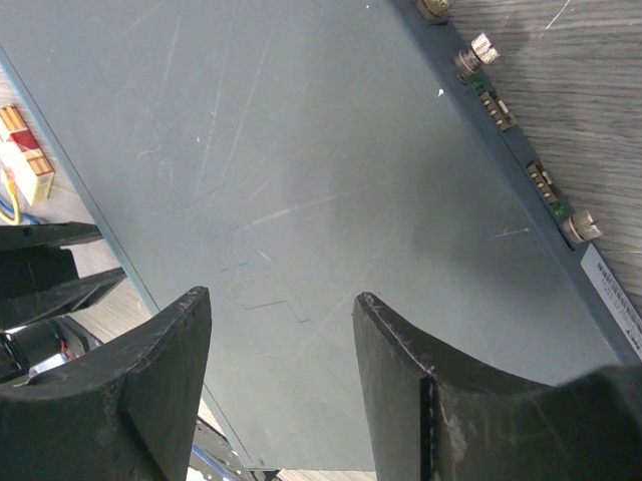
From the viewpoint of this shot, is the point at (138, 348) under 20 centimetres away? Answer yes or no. Yes.
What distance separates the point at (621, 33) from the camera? 14.1 centimetres.
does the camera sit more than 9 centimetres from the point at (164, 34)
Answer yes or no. Yes.
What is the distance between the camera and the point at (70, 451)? 5.4 centimetres.
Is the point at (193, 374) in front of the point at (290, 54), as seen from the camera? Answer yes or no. Yes.
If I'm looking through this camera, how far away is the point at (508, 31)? 15.8 centimetres.
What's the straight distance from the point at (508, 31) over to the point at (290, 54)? 7.8 centimetres.
